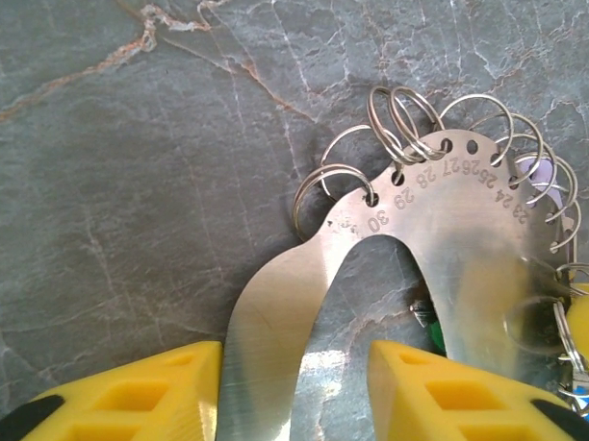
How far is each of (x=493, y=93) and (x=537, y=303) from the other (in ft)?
0.232

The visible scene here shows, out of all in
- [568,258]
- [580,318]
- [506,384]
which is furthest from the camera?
[568,258]

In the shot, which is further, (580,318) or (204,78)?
(580,318)

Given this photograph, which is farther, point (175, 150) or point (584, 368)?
point (584, 368)

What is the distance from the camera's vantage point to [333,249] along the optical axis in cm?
9.8

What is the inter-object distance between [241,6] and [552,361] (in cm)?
14.5

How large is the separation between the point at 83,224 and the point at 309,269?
0.053 metres

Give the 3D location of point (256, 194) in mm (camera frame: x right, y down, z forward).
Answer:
(-9, -7, 94)

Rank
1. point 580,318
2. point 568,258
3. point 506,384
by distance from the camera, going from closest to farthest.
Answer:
point 506,384 → point 580,318 → point 568,258

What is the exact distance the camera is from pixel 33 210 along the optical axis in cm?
7.6

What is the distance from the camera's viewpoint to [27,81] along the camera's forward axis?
0.073 meters

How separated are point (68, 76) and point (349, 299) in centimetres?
8.7

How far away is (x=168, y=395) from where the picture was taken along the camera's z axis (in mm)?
66

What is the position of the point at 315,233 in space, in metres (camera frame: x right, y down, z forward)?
(0.006, 0.004, 0.102)

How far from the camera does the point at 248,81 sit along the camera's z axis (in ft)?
0.298

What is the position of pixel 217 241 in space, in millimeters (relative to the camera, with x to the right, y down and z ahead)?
(-19, 5, 92)

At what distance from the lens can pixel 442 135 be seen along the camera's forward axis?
0.108 metres

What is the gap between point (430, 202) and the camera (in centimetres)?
10.7

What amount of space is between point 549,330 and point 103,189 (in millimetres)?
142

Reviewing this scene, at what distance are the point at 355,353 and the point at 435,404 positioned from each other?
0.049 m

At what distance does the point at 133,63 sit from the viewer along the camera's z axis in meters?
0.080

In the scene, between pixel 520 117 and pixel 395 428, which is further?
pixel 520 117

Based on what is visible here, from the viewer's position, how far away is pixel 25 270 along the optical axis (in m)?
0.076
